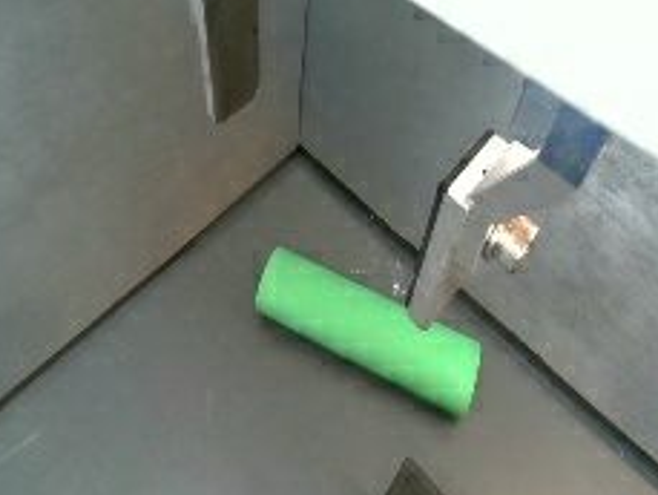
Query: How big is the smooth green oval rod along its longest side (millimetres)?
Result: ~149 mm.
Query: Estimate how far from the lens the smooth green oval rod is. In millimetres, please.
Result: ~286 mm.
